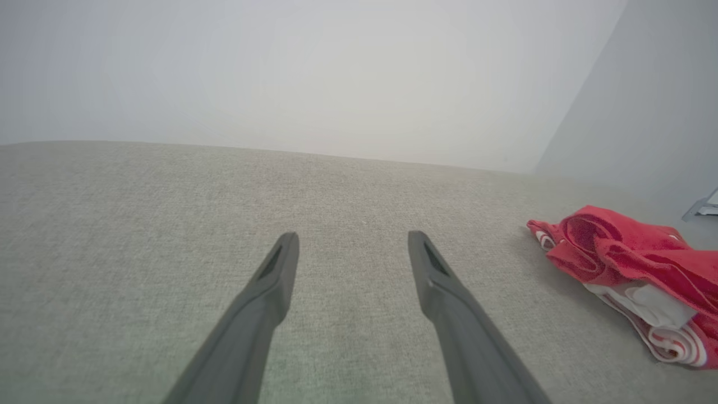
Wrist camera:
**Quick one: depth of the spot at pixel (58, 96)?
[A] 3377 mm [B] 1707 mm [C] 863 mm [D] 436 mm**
D

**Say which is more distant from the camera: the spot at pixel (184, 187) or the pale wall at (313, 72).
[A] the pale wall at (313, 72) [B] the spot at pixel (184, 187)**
A

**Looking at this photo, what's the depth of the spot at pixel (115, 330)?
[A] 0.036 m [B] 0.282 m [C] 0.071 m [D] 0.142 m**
D

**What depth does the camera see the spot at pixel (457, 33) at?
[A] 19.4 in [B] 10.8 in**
A

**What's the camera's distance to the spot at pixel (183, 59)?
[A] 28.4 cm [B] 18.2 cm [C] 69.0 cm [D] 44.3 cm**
D

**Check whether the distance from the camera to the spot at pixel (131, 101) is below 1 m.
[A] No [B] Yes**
B

